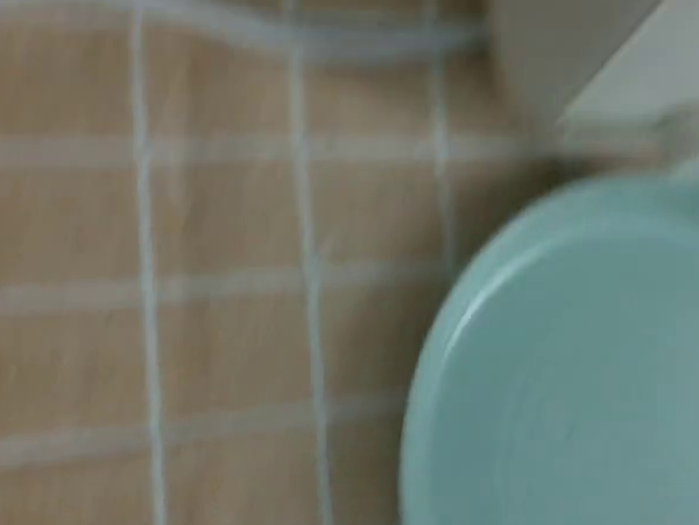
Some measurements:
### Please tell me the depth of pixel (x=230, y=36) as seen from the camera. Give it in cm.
35.2 centimetres

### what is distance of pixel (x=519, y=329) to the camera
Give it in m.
0.356 metres

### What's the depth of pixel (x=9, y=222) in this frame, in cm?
32.7 centimetres

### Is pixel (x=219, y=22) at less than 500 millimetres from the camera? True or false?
true

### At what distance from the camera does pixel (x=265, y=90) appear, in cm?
35.6 centimetres

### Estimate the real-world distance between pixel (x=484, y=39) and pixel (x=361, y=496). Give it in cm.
16.3 centimetres

